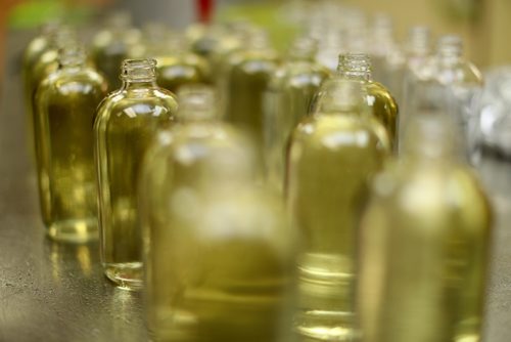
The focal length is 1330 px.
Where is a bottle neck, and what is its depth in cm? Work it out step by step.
Pixel: (138, 73)
Edges: (121, 75), (155, 72)
Span in pixels = sqrt((155 - 121)^2 + (75 - 72)^2) = 34 px
Real span: about 2.6 cm
Depth = focal length * real span / span in pixels = 1330 * 2.6 / 34 = 101.7 cm
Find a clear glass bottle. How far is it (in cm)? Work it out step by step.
Pixel: (125, 162)
Edges: (114, 281), (139, 59)
Span in pixels = sqrt((139 - 114)^2 + (281 - 59)^2) = 223 px
Real span: about 16.6 cm
Depth = focal length * real span / span in pixels = 1330 * 16.6 / 223 = 99.0 cm
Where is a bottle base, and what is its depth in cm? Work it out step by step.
Pixel: (74, 230)
Edges: (46, 231), (97, 229)
Span in pixels = sqrt((97 - 46)^2 + (231 - 229)^2) = 51 px
Real span: about 4.3 cm
Depth = focal length * real span / span in pixels = 1330 * 4.3 / 51 = 112.1 cm
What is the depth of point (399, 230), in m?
0.795
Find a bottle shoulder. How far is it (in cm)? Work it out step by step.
Pixel: (340, 131)
Edges: (294, 129), (384, 133)
Span in pixels = sqrt((384 - 294)^2 + (133 - 129)^2) = 90 px
Real span: about 5.9 cm
Depth = focal length * real span / span in pixels = 1330 * 5.9 / 90 = 87.2 cm
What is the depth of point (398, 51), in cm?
139.2
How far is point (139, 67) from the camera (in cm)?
98.3
